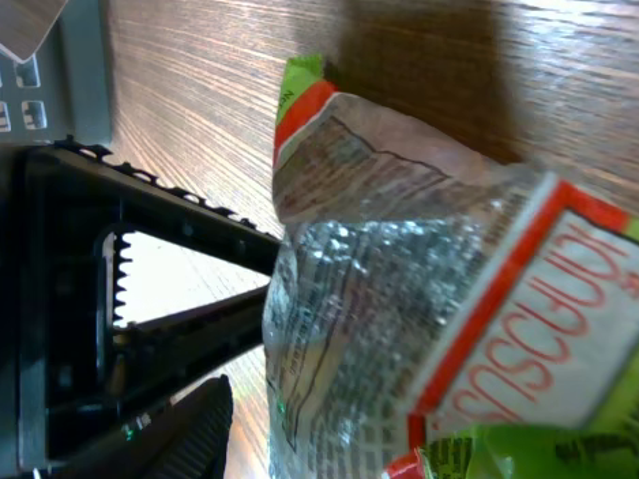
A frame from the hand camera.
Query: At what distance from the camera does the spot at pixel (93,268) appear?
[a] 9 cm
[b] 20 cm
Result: a
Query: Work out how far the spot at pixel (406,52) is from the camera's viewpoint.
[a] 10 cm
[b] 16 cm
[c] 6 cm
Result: a
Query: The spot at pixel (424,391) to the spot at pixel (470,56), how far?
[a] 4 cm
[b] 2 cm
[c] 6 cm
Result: c
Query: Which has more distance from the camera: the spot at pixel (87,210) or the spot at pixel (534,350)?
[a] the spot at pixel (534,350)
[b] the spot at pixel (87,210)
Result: b
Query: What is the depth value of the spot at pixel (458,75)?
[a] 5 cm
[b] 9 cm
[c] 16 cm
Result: b
